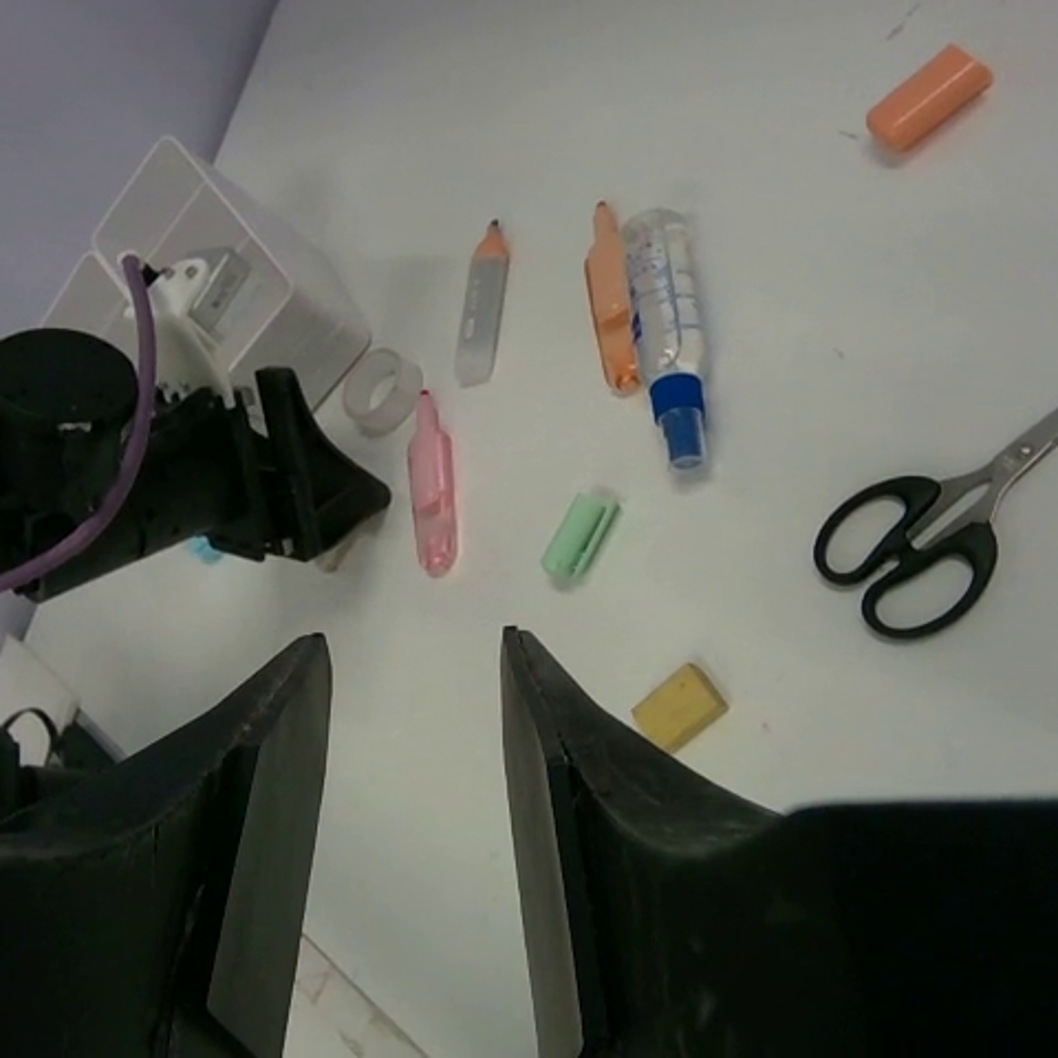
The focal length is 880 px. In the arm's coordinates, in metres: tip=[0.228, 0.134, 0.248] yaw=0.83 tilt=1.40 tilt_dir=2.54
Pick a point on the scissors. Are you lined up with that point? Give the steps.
Scissors: at (966, 541)
Going straight down, the gripper lands at: (862, 811)
Error right in the picture ~ 0.056 m
Error up in the picture ~ 0.082 m
Picture right, in the arm's axes = (cos(yaw), sin(yaw)) = (cos(0.83), sin(0.83)) = (0.675, 0.738)
Picture up, in the arm's axes = (-sin(yaw), cos(yaw)) = (-0.738, 0.675)
Move = error right * picture right + error up * picture up = 0.056 * (0.675, 0.738) + 0.082 * (-0.738, 0.675) = (-0.023, 0.097) m
Target = tip + move = (0.228, 0.134) + (-0.023, 0.097) = (0.205, 0.231) m
Length of the move = sqrt((-0.023)**2 + 0.097**2) = 0.100 m
Lined up (within 0.02 m)? 0.100 >= 0.02, so no
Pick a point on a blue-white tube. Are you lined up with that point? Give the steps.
Blue-white tube: at (668, 331)
Going straight down, the gripper lands at: (862, 811)
Error right in the picture ~ -0.025 m
Error up in the picture ~ 0.204 m
Picture right, in the arm's axes = (cos(yaw), sin(yaw)) = (cos(0.83), sin(0.83)) = (0.675, 0.738)
Picture up, in the arm's axes = (-sin(yaw), cos(yaw)) = (-0.738, 0.675)
Move = error right * picture right + error up * picture up = -0.025 * (0.675, 0.738) + 0.204 * (-0.738, 0.675) = (-0.167, 0.119) m
Target = tip + move = (0.228, 0.134) + (-0.167, 0.119) = (0.061, 0.253) m
Length of the move = sqrt((-0.167)**2 + 0.119**2) = 0.205 m
Lined up (within 0.02 m)? 0.205 >= 0.02, so no
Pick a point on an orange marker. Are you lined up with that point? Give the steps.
Orange marker: at (609, 296)
Going straight down, the gripper lands at: (862, 811)
Error right in the picture ~ -0.057 m
Error up in the picture ~ 0.252 m
Picture right, in the arm's axes = (cos(yaw), sin(yaw)) = (cos(0.83), sin(0.83)) = (0.675, 0.738)
Picture up, in the arm's axes = (-sin(yaw), cos(yaw)) = (-0.738, 0.675)
Move = error right * picture right + error up * picture up = -0.057 * (0.675, 0.738) + 0.252 * (-0.738, 0.675) = (-0.224, 0.128) m
Target = tip + move = (0.228, 0.134) + (-0.224, 0.128) = (0.004, 0.262) m
Length of the move = sqrt((-0.224)**2 + 0.128**2) = 0.258 m
Lined up (within 0.02 m)? 0.258 >= 0.02, so no
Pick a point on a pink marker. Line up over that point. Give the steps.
Pink marker: at (428, 452)
Going straight down, the gripper lands at: (862, 811)
Error right in the picture ~ -0.183 m
Error up in the picture ~ 0.216 m
Picture right, in the arm's axes = (cos(yaw), sin(yaw)) = (cos(0.83), sin(0.83)) = (0.675, 0.738)
Picture up, in the arm's axes = (-sin(yaw), cos(yaw)) = (-0.738, 0.675)
Move = error right * picture right + error up * picture up = -0.183 * (0.675, 0.738) + 0.216 * (-0.738, 0.675) = (-0.283, 0.011) m
Target = tip + move = (0.228, 0.134) + (-0.283, 0.011) = (-0.055, 0.145) m
Length of the move = sqrt((-0.283)**2 + 0.011**2) = 0.283 m
Lined up to begin with (within 0.02 m)? 0.283 >= 0.02, so no
